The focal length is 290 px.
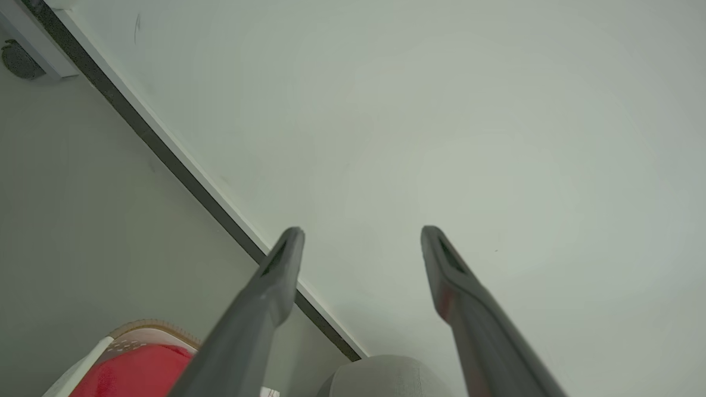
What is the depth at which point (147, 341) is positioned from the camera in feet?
1.218

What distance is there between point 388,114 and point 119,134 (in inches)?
23.14

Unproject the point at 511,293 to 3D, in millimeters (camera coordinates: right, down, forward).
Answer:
(464, 277, 826)

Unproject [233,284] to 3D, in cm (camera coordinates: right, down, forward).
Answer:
(-29.6, 21.3, 71.0)

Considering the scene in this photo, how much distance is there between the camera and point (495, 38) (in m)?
0.556

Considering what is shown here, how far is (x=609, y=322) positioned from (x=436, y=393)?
26.47 inches

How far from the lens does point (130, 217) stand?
1.857ft

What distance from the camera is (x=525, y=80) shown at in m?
0.583

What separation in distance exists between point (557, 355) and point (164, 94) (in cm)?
137.4

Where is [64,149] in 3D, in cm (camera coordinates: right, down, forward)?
(-52.4, -8.9, 51.3)

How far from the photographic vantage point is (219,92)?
62.7cm

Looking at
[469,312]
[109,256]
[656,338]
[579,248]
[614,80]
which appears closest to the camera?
[469,312]

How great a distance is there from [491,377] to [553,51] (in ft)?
2.282

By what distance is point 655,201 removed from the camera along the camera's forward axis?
26.41 inches

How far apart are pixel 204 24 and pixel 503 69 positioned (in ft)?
1.945

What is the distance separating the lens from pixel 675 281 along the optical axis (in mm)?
771

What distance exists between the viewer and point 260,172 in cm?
70.4

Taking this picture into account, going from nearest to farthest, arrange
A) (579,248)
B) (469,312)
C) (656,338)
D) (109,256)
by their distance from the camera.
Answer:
(469,312), (109,256), (579,248), (656,338)

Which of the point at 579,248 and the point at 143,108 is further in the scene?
the point at 579,248

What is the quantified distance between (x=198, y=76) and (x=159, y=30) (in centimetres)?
10.6

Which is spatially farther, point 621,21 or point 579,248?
point 579,248

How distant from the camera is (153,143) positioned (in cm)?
67.5

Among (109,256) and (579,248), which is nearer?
(109,256)
